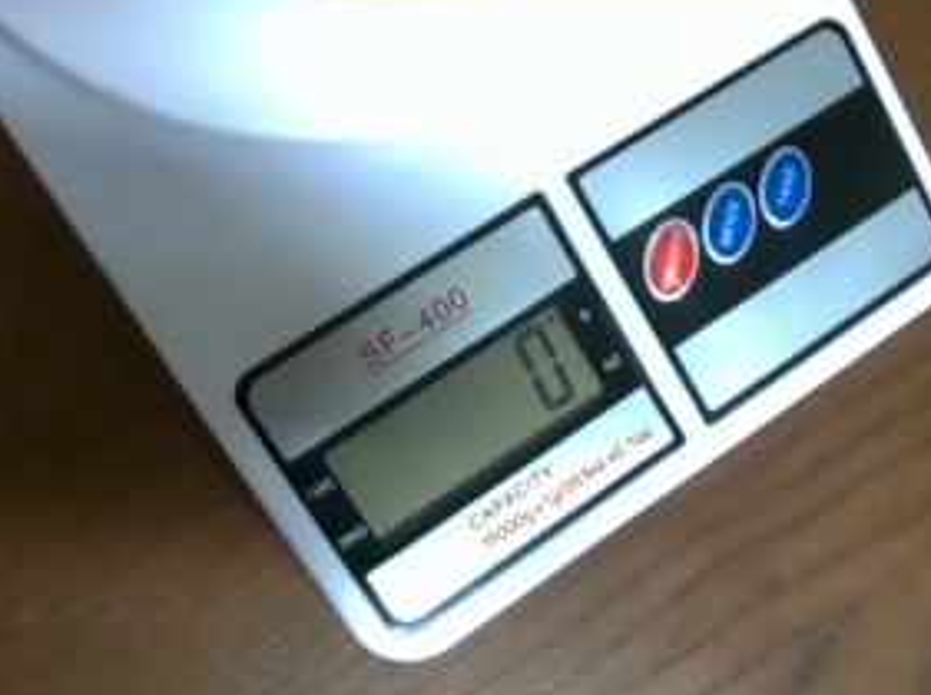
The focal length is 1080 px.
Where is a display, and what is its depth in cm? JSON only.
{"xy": [521, 382], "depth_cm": 20.2}
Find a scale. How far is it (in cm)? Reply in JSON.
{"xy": [515, 216], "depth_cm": 19.9}
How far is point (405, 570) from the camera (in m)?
0.197
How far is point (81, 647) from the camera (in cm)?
20.0
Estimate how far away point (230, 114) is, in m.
0.177
